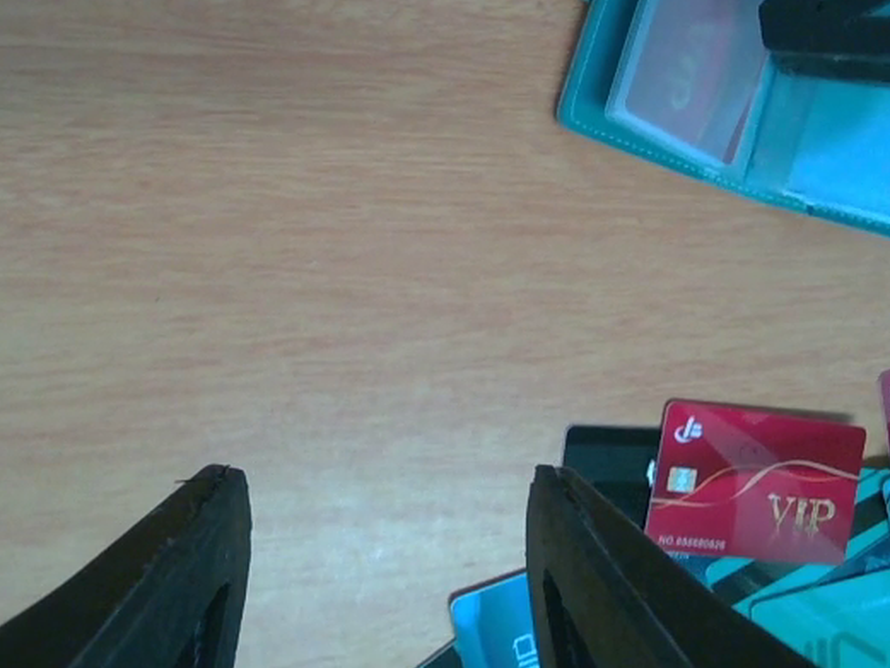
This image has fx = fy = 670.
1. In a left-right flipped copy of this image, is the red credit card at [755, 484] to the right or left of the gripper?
left
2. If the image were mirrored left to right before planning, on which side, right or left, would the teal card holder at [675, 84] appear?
left
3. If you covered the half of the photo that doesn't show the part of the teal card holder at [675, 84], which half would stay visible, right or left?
right
